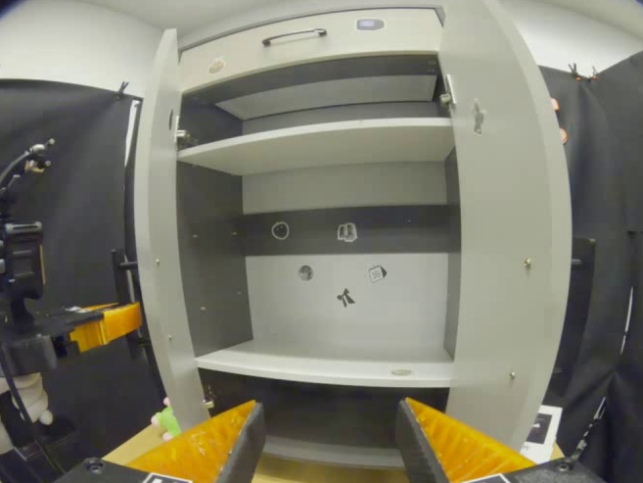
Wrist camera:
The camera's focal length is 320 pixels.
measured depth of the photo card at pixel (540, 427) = 486 millimeters
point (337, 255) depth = 768 millimeters
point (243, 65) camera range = 487 millimeters
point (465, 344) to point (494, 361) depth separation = 141 millimeters
